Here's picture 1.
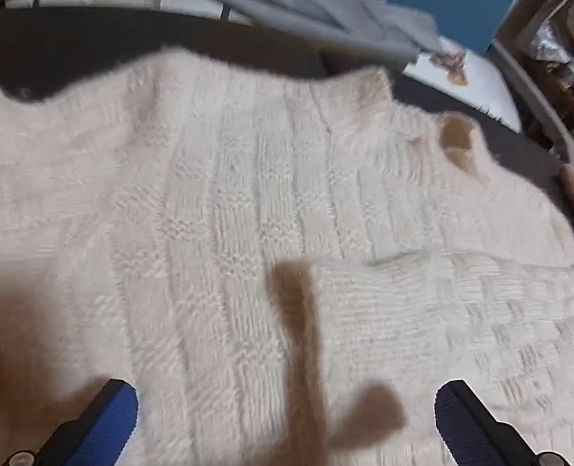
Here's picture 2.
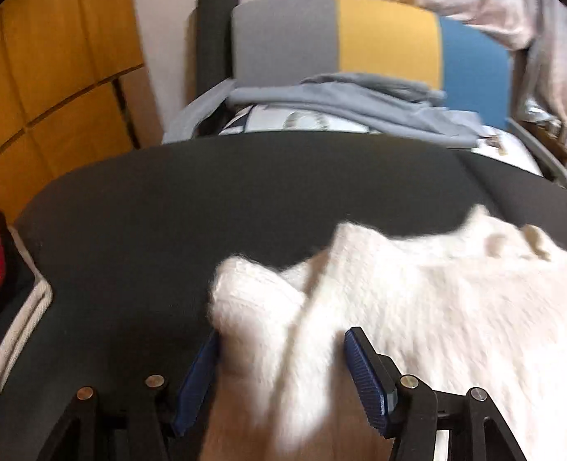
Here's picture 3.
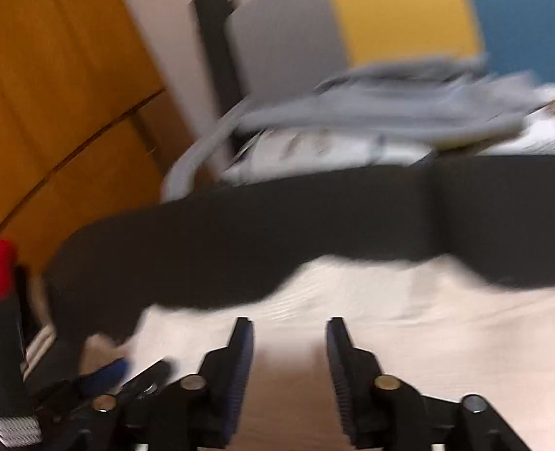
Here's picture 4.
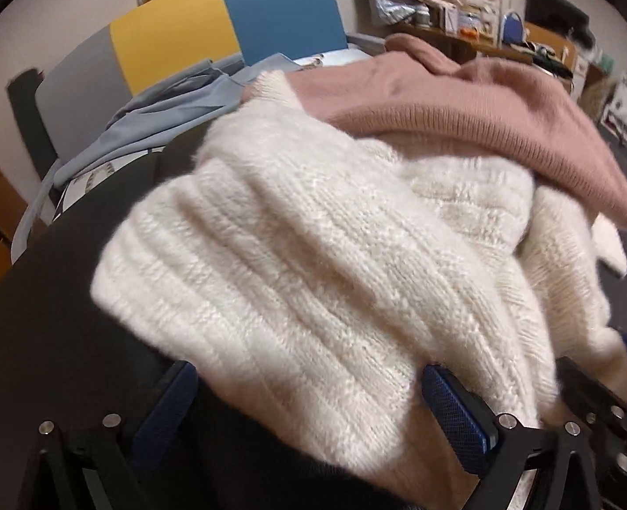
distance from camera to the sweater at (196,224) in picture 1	0.156 metres
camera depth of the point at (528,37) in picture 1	0.962 metres
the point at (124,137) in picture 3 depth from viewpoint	1.039 metres
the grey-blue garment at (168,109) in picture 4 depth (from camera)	0.601 metres
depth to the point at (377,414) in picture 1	0.135 metres
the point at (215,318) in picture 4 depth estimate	0.099 metres
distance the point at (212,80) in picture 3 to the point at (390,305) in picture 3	1.112 metres
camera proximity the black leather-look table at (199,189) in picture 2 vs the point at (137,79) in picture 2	the black leather-look table at (199,189) in picture 2
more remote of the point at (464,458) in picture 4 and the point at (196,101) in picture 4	the point at (196,101) in picture 4
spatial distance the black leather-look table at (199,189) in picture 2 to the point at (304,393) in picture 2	0.236 metres
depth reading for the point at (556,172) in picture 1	0.435 metres
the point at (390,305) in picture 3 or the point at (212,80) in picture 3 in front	the point at (390,305) in picture 3
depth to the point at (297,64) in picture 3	0.833 metres
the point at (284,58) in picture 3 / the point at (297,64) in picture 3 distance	0.051 metres
